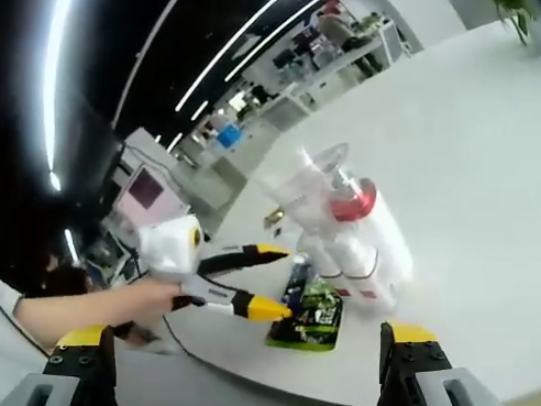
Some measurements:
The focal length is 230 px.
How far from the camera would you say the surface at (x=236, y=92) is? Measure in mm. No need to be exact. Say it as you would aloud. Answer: five thousand two hundred sixty-nine millimetres
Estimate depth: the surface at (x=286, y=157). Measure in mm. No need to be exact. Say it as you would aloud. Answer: nine hundred six millimetres
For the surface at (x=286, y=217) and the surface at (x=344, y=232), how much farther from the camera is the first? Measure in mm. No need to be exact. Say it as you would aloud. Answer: three hundred sixty-eight millimetres
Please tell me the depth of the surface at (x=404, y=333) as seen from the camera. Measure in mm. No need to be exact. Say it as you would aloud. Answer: seventy-seven millimetres
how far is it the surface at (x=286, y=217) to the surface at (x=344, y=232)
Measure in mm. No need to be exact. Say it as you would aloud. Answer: three hundred sixty-nine millimetres
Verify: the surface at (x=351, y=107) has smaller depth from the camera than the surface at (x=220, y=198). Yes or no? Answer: yes
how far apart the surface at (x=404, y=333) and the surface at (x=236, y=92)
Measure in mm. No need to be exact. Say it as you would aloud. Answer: five thousand nine hundred fifty-four millimetres
